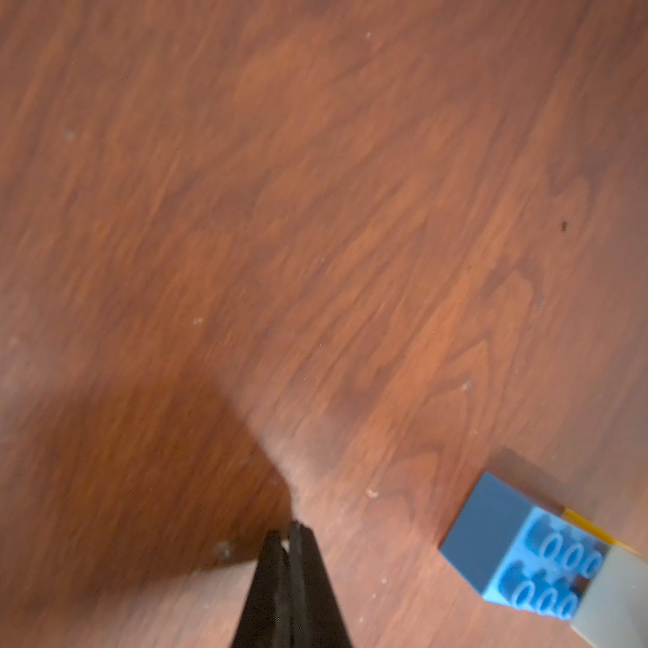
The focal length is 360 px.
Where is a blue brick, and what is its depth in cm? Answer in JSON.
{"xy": [520, 554], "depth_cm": 11.1}
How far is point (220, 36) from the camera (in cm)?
6.3
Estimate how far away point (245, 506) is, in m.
0.088
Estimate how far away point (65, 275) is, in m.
0.062
